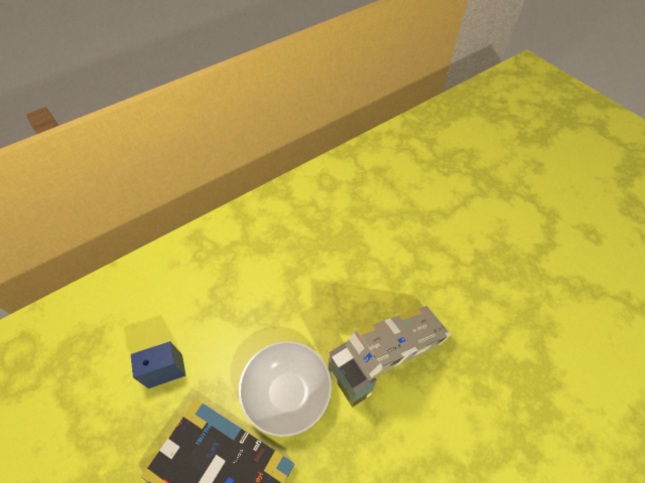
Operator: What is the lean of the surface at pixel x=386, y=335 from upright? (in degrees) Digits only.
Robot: 57
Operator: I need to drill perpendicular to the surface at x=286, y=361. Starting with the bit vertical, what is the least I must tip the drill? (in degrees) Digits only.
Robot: 35
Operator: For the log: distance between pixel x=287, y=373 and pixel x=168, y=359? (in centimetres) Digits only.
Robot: 20.8
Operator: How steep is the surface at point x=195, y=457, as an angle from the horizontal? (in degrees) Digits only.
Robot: 0
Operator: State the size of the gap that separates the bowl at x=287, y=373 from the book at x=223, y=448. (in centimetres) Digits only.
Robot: 1.7
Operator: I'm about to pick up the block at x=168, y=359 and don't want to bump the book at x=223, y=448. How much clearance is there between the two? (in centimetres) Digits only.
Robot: 5.5
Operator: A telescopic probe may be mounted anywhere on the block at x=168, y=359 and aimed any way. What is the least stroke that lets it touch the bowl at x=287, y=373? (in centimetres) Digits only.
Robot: 11.0
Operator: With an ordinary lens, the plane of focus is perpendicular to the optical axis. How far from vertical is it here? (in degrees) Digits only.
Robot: 57
